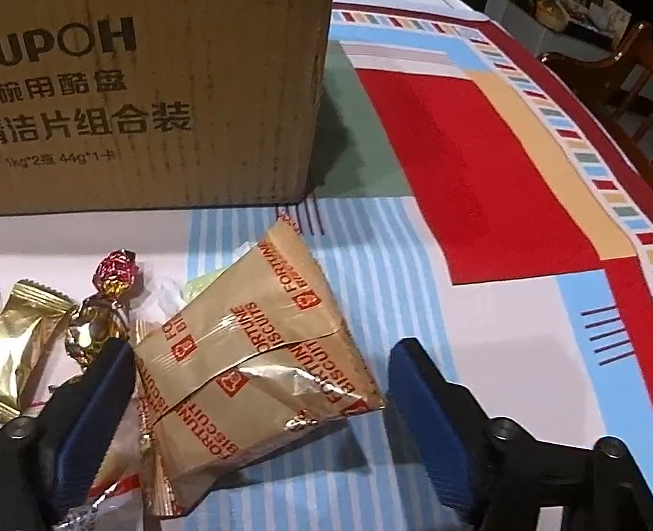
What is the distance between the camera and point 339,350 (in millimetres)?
97

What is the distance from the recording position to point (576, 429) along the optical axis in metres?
0.141

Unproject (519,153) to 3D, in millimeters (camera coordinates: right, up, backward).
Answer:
(126, 68, -244)

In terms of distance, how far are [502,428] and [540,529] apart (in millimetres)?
84

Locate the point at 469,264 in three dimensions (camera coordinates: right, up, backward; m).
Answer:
(0.065, 0.000, -0.182)

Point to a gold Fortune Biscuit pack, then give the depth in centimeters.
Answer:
[256, 358], 9.6 centimeters

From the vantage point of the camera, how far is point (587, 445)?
0.137 m

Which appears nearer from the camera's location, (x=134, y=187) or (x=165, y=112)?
(x=165, y=112)

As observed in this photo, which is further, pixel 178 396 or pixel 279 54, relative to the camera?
pixel 279 54

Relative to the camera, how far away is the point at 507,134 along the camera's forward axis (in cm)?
25.5

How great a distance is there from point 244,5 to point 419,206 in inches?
4.98

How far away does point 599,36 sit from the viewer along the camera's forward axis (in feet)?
5.396

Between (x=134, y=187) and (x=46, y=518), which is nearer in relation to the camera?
(x=46, y=518)

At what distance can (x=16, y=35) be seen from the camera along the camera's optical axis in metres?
0.089

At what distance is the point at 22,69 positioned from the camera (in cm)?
10.0

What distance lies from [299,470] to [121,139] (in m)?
0.131

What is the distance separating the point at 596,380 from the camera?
155mm

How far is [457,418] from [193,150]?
12.7 centimetres
